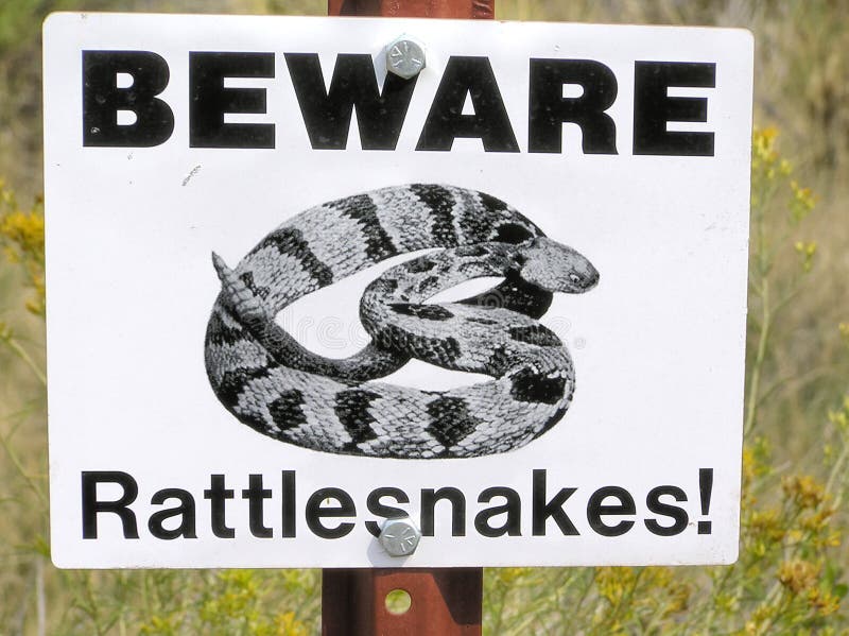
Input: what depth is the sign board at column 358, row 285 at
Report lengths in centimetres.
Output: About 73.3 cm
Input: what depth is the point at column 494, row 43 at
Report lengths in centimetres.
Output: About 72.5 cm
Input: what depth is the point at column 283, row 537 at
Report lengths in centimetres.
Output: About 73.4 cm
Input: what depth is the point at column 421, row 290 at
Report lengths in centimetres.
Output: About 73.8 cm
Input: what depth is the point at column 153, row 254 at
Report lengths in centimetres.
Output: About 72.5 cm
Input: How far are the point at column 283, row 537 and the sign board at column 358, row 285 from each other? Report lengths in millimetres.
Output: About 114 mm
